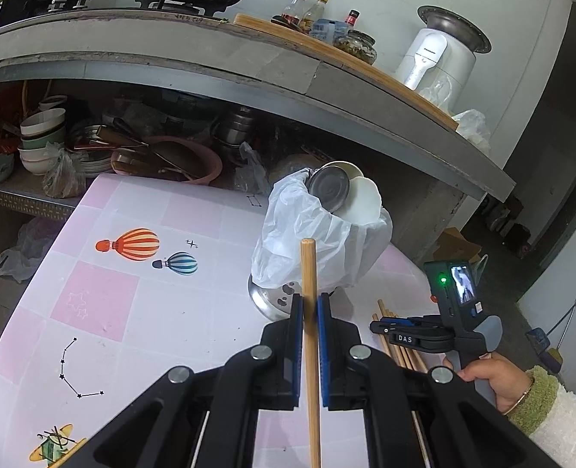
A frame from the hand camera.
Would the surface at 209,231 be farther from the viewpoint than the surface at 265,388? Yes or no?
yes
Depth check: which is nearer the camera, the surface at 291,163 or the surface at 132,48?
the surface at 132,48
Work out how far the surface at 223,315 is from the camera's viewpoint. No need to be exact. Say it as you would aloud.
thirty centimetres
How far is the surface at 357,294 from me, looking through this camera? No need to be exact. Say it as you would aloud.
forty-two centimetres
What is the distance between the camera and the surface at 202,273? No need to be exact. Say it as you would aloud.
thirty-four centimetres
